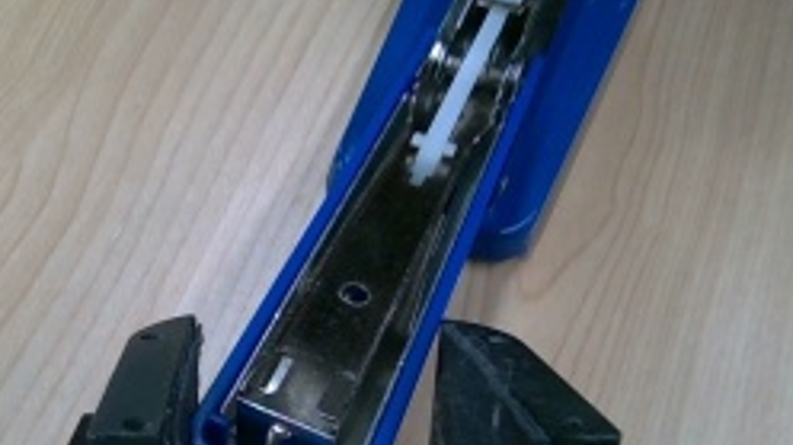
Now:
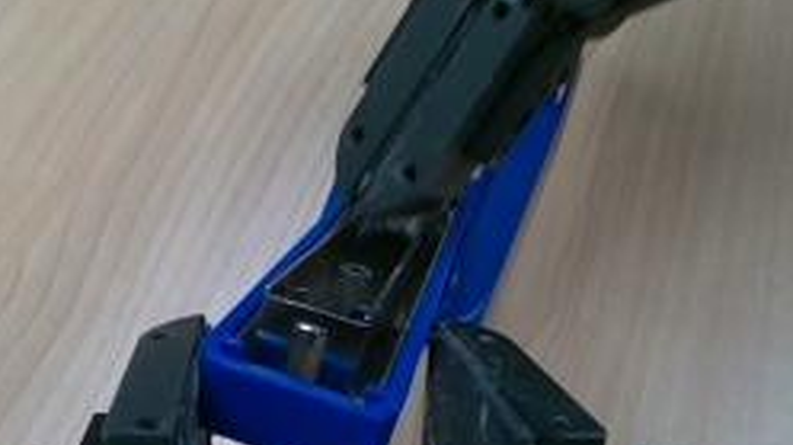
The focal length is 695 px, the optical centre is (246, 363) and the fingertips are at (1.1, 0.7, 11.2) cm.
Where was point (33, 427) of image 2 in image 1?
[35, 337]
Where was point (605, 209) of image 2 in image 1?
[674, 101]
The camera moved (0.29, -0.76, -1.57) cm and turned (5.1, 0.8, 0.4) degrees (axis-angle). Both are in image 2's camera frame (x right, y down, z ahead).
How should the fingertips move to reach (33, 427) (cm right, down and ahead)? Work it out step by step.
In image 1: (35, 337)
Lens distortion: small
Without the rotation = (35, 337) rotated by (-5.1, -0.8, -0.4) degrees = (24, 400)
Parallax in y = 400 - 427 = -27 px
Pixels from centre = 400 - 363 = 37 px
Depth = (focal length × move down - pixels from centre × move ahead) / parallax = (695 × (-0.76) - 37 × (-1.57)) / (-27) = (-528.2 - (-58.09)) / (-27) = -470.11 / (-27) = 17.4 cm
Right of the camera = (x - centre x) × depth / focal length = (33 - 246) × 17.4 / 695 = -5.3 cm
Down from the camera = (y - centre y) × depth / focal length = (427 - 363) × 17.4 / 695 = 1.6 cm
From the fingertips = (right, down, depth) - fingertips = (-5.3, 1.6, 17.4) - (1.1, 0.7, 11.2) = (-6.4, 0.9, 6.2) cm
Is that point where the fingertips would close? no
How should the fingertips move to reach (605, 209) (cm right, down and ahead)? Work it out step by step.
In image 1: (674, 101)
Lens distortion: small
Without the rotation = (674, 101) rotated by (-5.1, -0.8, -0.4) degrees = (647, 169)
Parallax in x = 647 - 605 = 42 px
Pixels from centre = 647 - 246 = 401 px
Depth = (focal length × move right - pixels from centre × move ahead) / parallax = (695 × 0.29 - 401 × (-1.57)) / 42 = (201.55 - (-629.57)) / 42 = 831.12 / 42 = 19.8 cm
Right of the camera = (x - centre x) × depth / focal length = (605 - 246) × 19.8 / 695 = 10.2 cm
Down from the camera = (y - centre y) × depth / focal length = (209 - 363) × 19.8 / 695 = -4.4 cm
From the fingertips = (right, down, depth) - fingertips = (10.2, -4.4, 19.8) - (1.1, 0.7, 11.2) = (9.1, -5.1, 8.6) cm
Is that point where the fingertips would close? no
